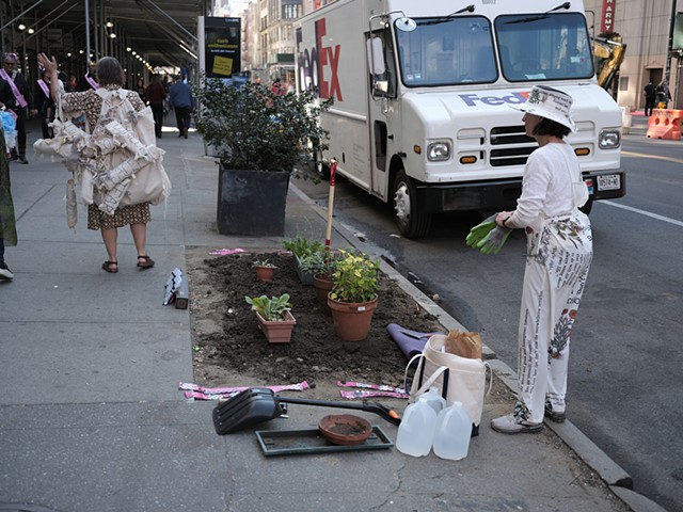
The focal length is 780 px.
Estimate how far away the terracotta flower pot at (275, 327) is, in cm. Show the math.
Edges: (257, 322), (296, 322)
Real span: about 26.6 cm
Span in pixels = 296 - 257 = 39 px
Depth = focal length * real span / span in pixels = 780 * 26.6 / 39 = 532.0 cm
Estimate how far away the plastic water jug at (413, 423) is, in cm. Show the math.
Edges: (423, 398), (410, 456)
Real span: about 30.5 cm
Span in pixels = sqrt((423 - 410)^2 + (456 - 398)^2) = 59 px
Depth = focal length * real span / span in pixels = 780 * 30.5 / 59 = 403.2 cm
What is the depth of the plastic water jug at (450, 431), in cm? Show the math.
Edges: (458, 402), (448, 460)
Real span: about 30.5 cm
Span in pixels = sqrt((458 - 448)^2 + (460 - 402)^2) = 59 px
Depth = focal length * real span / span in pixels = 780 * 30.5 / 59 = 403.2 cm
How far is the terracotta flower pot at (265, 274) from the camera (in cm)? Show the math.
Edges: (254, 269), (275, 269)
Real span: about 18.8 cm
Span in pixels = 275 - 254 = 21 px
Depth = focal length * real span / span in pixels = 780 * 18.8 / 21 = 698.3 cm
